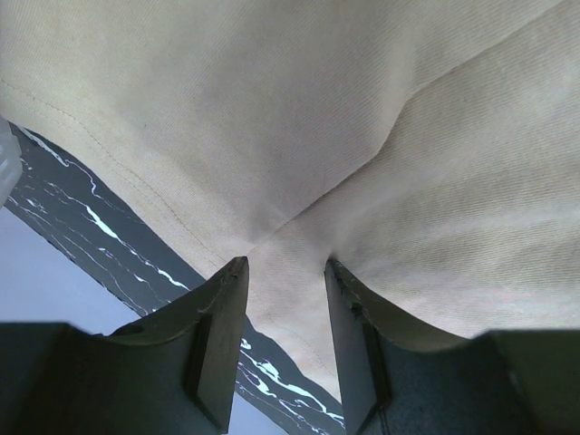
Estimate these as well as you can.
Between the surface at x=48, y=261 and the surface at x=20, y=101, the greater distance from the camera belongs to the surface at x=48, y=261.
As the crow flies, the surface at x=48, y=261 to the surface at x=154, y=91 is 27 cm.
The camera sees the surface at x=474, y=172 at a depth of 10 cm.
Seen from the camera, the surface at x=198, y=370 lies at a depth of 7 cm.
A string stretched from the surface at x=198, y=370 to the surface at x=474, y=172 would measure 9 cm.
Looking through the camera, the surface at x=154, y=91 is about 13 cm away.
The surface at x=247, y=308 is at a depth of 21 cm.
